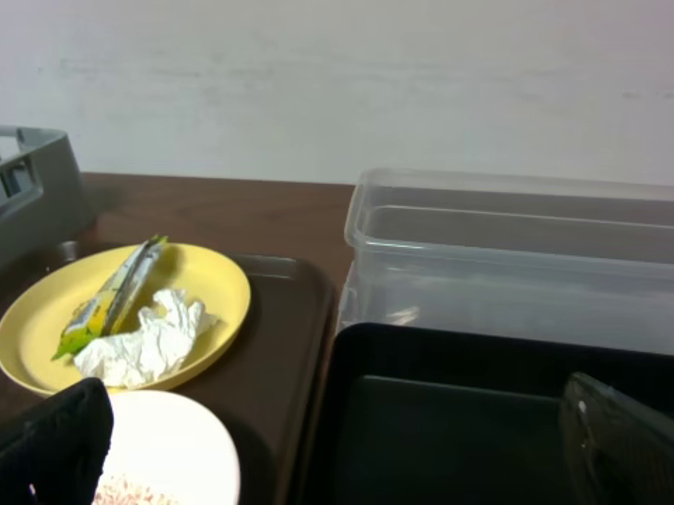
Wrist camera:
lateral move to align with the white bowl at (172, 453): Left: 3.3 inches
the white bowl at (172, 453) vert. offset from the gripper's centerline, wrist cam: Down: 5.1 inches
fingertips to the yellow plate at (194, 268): 13.6 inches
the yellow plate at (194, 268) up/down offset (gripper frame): Down: 4.6 inches
